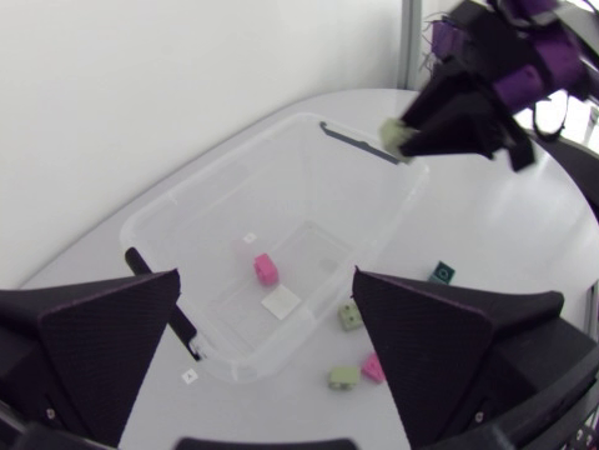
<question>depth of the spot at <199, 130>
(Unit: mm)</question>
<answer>580 mm</answer>
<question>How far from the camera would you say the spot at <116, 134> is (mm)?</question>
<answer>429 mm</answer>
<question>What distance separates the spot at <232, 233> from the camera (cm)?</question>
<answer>35.1 cm</answer>
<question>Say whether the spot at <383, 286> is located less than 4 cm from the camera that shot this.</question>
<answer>No</answer>
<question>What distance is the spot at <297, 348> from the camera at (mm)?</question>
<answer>331 mm</answer>
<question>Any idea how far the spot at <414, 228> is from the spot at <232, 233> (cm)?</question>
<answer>29.5 cm</answer>
